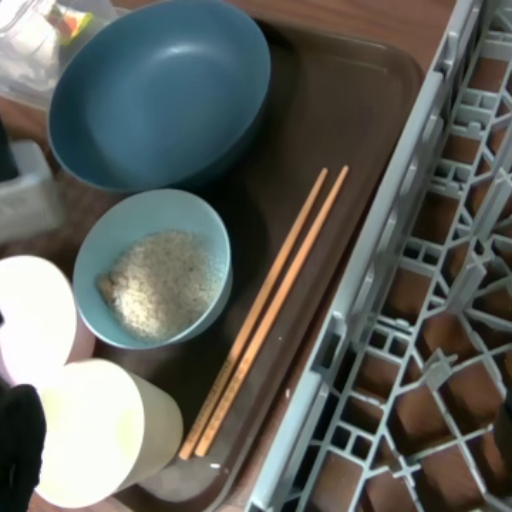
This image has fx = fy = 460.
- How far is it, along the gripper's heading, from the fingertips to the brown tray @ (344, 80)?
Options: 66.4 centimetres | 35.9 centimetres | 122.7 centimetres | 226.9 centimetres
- 35.9 centimetres
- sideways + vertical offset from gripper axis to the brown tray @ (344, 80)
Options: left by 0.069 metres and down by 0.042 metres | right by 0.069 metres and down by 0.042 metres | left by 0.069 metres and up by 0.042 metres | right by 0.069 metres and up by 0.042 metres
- right by 0.069 metres and up by 0.042 metres
